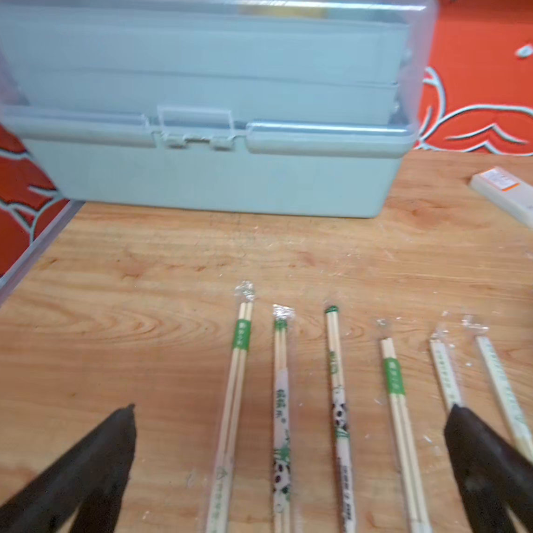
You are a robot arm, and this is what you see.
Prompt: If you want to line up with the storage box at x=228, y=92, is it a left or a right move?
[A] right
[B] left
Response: B

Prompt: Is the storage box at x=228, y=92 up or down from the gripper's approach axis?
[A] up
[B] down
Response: A

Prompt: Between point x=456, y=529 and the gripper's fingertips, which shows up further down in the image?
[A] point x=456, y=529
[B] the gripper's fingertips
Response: A

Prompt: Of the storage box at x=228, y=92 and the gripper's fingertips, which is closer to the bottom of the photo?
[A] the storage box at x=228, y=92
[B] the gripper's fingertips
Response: B

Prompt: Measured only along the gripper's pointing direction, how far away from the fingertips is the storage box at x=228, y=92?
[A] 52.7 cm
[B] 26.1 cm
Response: B

